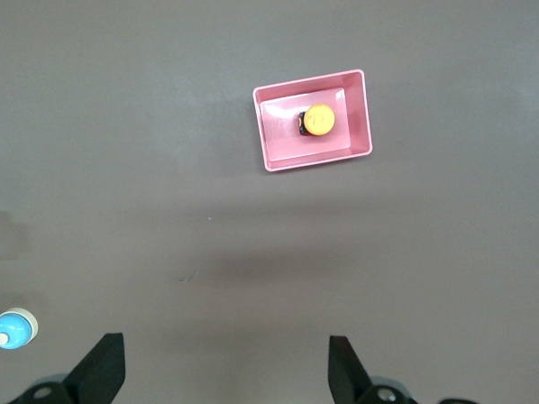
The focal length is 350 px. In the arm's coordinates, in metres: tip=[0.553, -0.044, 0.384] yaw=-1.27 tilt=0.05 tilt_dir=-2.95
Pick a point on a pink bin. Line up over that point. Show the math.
Pink bin: at (279, 103)
Where the gripper would land: (244, 214)
Offset right in the picture ≈ 0.055 m
Offset up in the picture ≈ 0.167 m
Picture right, in the arm's axes = (cos(yaw), sin(yaw)) = (cos(-1.27), sin(-1.27)) = (0.296, -0.955)
Picture up, in the arm's axes = (-sin(yaw), cos(yaw)) = (0.955, 0.296)
Move = offset right · picture right + offset up · picture up = 0.055 · (0.296, -0.955) + 0.167 · (0.955, 0.296) = (0.176, -0.003) m
Target = tip + move = (0.553, -0.044) + (0.176, -0.003) = (0.729, -0.047) m
Length of the move = √(0.176² + (-0.003)²) = 0.176 m
Lined up before the move (within 0.02 m)? 0.176 ≥ 0.02, so no
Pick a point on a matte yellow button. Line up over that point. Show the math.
Matte yellow button: at (319, 116)
Where the gripper would land: (244, 214)
Offset right in the picture ≈ 0.098 m
Offset up in the picture ≈ 0.138 m
Picture right, in the arm's axes = (cos(yaw), sin(yaw)) = (cos(-1.27), sin(-1.27)) = (0.296, -0.955)
Picture up, in the arm's axes = (-sin(yaw), cos(yaw)) = (0.955, 0.296)
Move = offset right · picture right + offset up · picture up = 0.098 · (0.296, -0.955) + 0.138 · (0.955, 0.296) = (0.161, -0.053) m
Target = tip + move = (0.553, -0.044) + (0.161, -0.053) = (0.714, -0.097) m
Length of the move = √(0.161² + (-0.053)²) = 0.169 m
Lined up before the move (within 0.02 m)? 0.169 ≥ 0.02, so no
